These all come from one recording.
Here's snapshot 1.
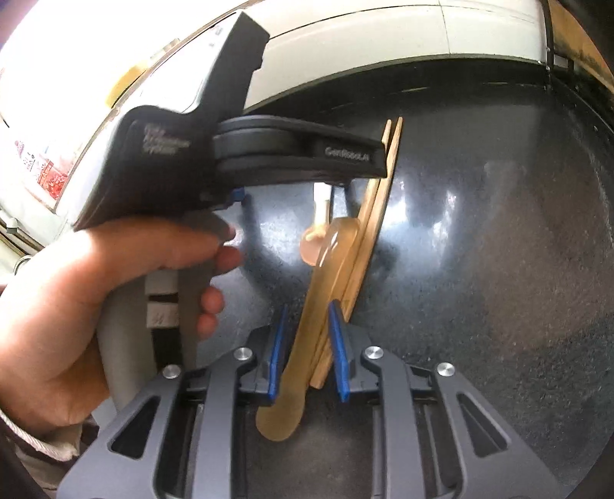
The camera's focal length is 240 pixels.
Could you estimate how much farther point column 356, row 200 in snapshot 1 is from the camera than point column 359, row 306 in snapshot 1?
approx. 0.033m

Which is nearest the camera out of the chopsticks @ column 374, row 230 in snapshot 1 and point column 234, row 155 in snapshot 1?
point column 234, row 155 in snapshot 1

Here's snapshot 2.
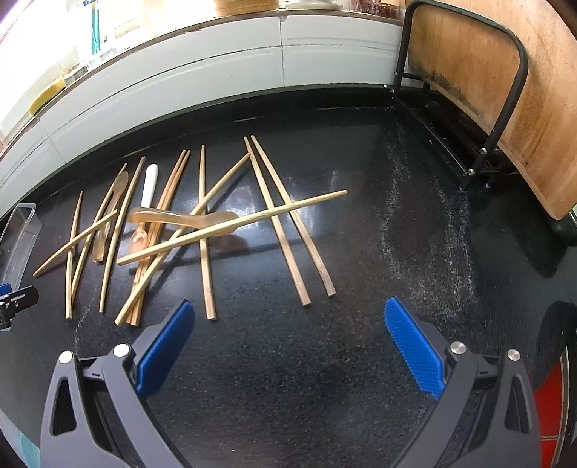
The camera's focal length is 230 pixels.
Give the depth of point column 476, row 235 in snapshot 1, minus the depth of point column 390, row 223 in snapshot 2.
-0.113m

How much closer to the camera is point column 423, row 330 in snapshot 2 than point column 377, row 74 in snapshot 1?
0.134m

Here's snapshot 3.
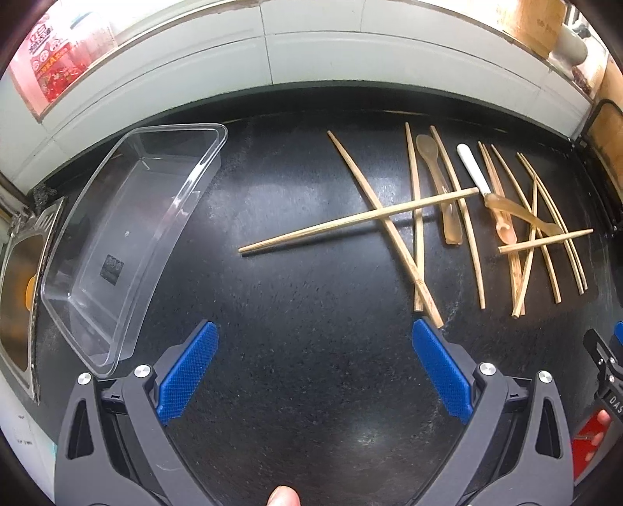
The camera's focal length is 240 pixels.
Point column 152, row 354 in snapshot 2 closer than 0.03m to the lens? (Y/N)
N

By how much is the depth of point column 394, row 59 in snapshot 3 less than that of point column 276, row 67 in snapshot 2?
0.102m

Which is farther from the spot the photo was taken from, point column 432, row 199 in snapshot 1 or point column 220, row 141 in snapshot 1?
point column 432, row 199 in snapshot 1

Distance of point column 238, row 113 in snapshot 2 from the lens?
approx. 0.360m

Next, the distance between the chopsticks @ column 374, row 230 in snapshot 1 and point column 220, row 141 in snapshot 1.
approx. 0.113m

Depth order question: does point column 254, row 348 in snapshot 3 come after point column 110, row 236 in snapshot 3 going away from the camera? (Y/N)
N

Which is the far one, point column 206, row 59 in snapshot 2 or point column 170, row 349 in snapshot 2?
point column 206, row 59 in snapshot 2

